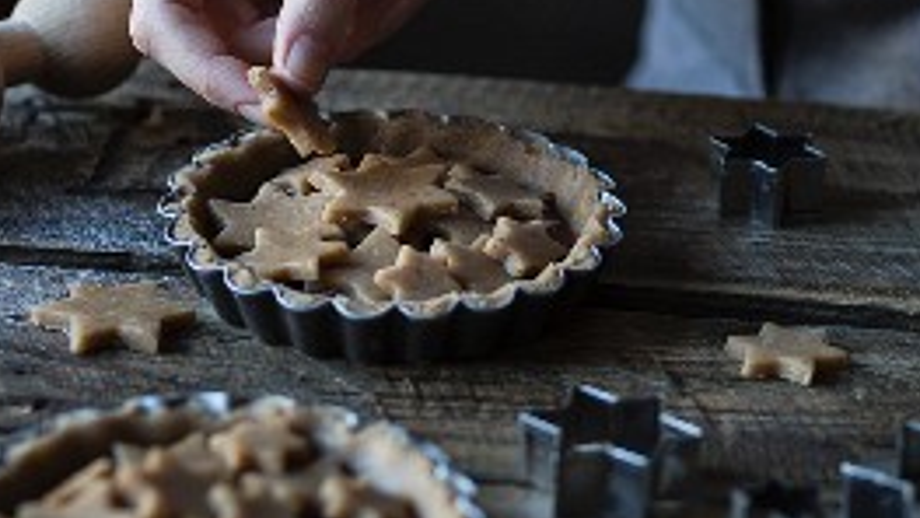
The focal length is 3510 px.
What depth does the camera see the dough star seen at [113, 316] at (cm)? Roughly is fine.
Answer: 90
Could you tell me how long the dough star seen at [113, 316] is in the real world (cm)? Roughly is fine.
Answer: 4
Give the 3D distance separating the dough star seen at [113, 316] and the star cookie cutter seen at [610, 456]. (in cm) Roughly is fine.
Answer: 14
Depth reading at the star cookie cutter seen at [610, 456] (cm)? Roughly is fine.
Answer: 83
